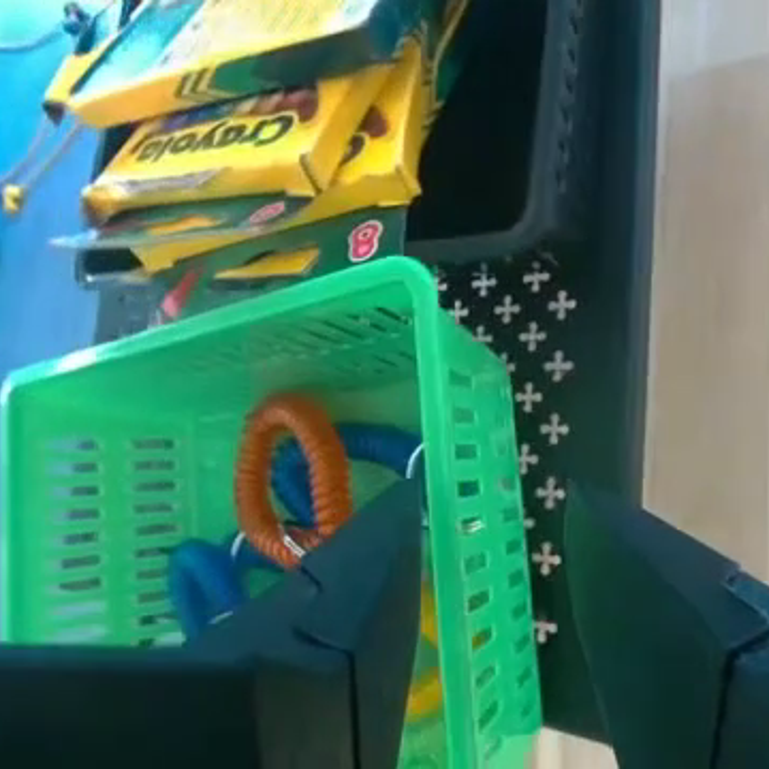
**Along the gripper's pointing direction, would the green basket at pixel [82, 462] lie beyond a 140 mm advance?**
no

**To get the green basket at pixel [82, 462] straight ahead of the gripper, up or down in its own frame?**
Move the gripper down.

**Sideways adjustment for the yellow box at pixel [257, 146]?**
I'd say 4.6 cm left.

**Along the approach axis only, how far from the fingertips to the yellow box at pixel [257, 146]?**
5.8 cm or so.

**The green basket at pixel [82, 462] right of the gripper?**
no

